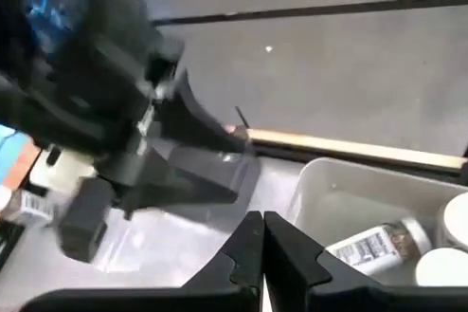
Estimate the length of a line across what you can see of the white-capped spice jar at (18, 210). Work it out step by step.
Actual size: about 6.4 cm
Edge pixels: (15, 223), (25, 190)
Apparent size = sqrt((25 - 15)^2 + (223 - 190)^2) = 34 px
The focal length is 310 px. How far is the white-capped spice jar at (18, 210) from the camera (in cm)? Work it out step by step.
Distance = focal length * actual size / apparent size = 310 * 6.4 / 34 = 58.4 cm
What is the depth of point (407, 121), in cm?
128.1
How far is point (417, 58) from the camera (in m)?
1.387
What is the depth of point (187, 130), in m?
0.260
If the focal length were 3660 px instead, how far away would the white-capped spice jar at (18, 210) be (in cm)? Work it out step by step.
Distance = focal length * actual size / apparent size = 3660 * 6.4 / 34 = 688.9 cm
